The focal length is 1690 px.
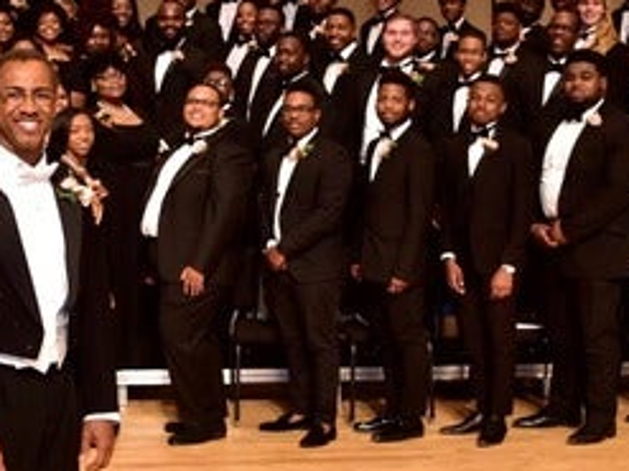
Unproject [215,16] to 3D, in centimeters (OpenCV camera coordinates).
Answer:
(-61, -135, 1035)

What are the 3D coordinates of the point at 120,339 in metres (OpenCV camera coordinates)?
(-0.94, 0.51, 8.16)

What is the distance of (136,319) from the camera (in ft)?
26.6

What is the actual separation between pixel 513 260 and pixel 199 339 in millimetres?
1385

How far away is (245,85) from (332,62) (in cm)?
53

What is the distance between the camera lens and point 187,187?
7.32 meters

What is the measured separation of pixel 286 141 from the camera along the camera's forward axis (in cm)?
754

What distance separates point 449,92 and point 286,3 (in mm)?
2439

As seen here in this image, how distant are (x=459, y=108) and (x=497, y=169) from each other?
1159 millimetres

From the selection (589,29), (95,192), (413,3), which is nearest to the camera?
(95,192)

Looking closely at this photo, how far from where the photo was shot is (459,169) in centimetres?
747

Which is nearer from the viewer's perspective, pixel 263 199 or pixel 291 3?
pixel 263 199

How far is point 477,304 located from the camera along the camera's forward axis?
751 cm

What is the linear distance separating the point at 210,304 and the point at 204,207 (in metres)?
0.42

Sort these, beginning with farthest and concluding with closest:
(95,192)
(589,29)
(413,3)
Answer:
1. (413,3)
2. (589,29)
3. (95,192)

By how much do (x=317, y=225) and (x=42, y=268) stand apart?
3.59 m

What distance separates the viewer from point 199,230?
24.1 ft

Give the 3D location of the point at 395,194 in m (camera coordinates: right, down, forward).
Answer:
(0.35, -0.18, 7.38)

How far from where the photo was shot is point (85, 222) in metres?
3.92

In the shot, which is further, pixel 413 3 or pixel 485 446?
pixel 413 3

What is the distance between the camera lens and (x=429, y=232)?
7.74 m

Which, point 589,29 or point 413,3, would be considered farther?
point 413,3

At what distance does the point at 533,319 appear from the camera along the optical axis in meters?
8.42
